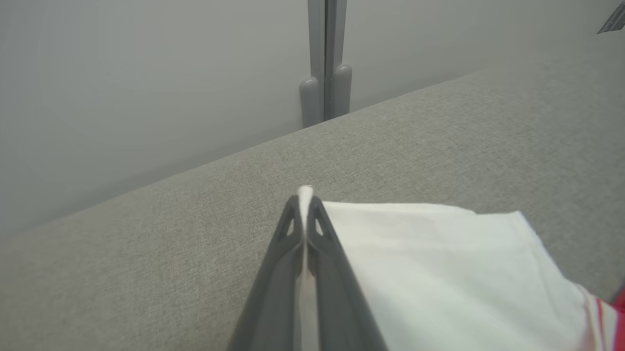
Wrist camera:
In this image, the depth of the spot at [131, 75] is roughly 30.7 cm.
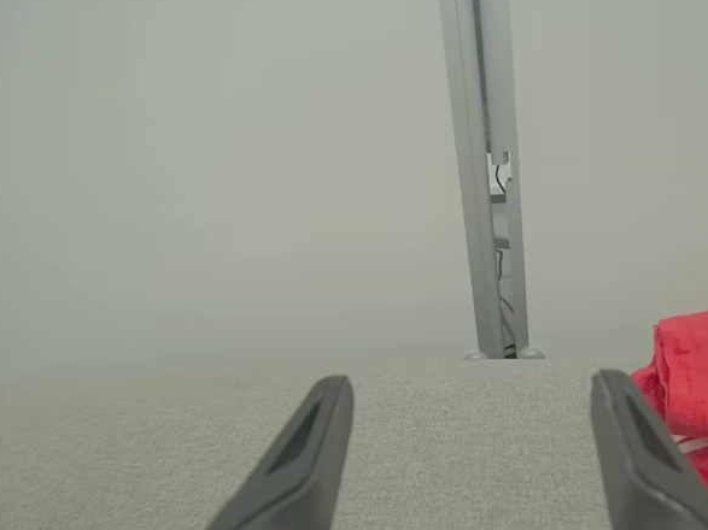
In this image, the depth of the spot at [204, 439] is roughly 44.9 cm.
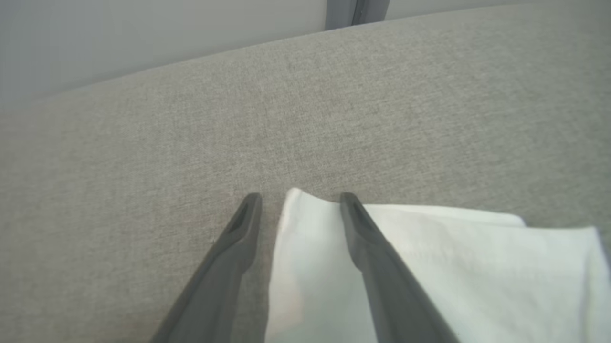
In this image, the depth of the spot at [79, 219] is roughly 10.9 cm.
